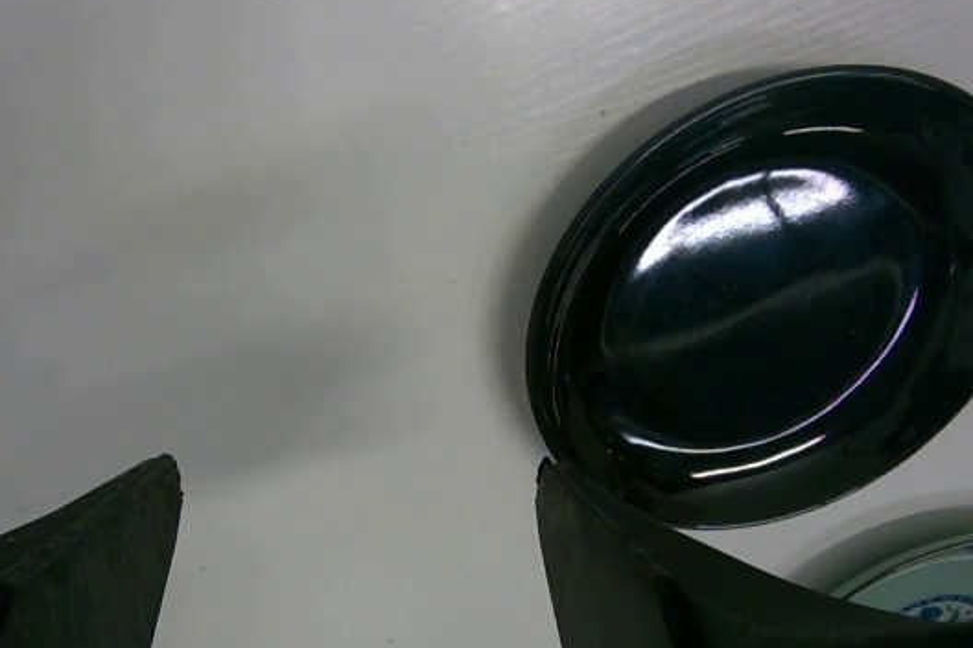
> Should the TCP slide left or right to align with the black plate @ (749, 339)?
right
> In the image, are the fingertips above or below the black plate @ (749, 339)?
below
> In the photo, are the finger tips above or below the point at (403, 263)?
below
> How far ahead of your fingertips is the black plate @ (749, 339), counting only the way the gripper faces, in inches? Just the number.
2.9
